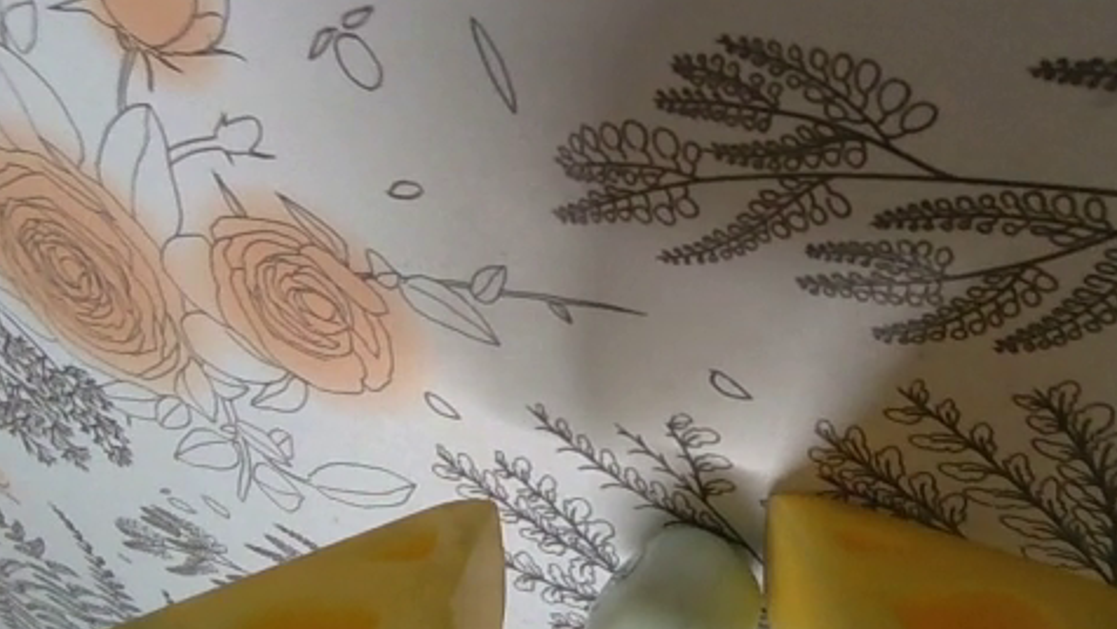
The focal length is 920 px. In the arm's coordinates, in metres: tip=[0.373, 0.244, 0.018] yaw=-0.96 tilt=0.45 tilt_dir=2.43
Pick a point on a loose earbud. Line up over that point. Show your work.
Loose earbud: at (677, 625)
Where the gripper would land: (649, 512)
Gap right in the image ≈ 0.007 m
Gap up in the image ≈ -0.006 m
Image right, in the arm's axes = (cos(yaw), sin(yaw)) = (cos(-0.96), sin(-0.96)) = (0.574, -0.819)
Image up, in the arm's axes = (-sin(yaw), cos(yaw)) = (0.819, 0.574)
Move = gap right · image right + gap up · image up = 0.007 · (0.574, -0.819) + (-0.006) · (0.819, 0.574) = (-0.001, -0.009) m
Goal = tip + move = (0.373, 0.244) + (-0.001, -0.009) = (0.372, 0.235) m
Length of the move = √((-0.001)² + (-0.009)²) = 0.009 m
Lined up to begin with (within 0.02 m)? 0.009 < 0.02, so yes
